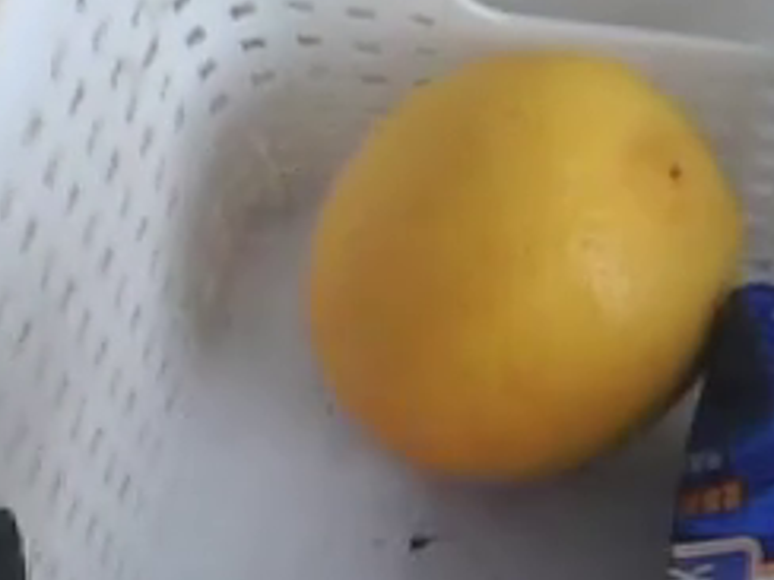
**Would the gripper, opening to 3 cm, be too small for the lemon?**
yes

**Which side of the image should the lemon move toward to become horizontally centred?**
left

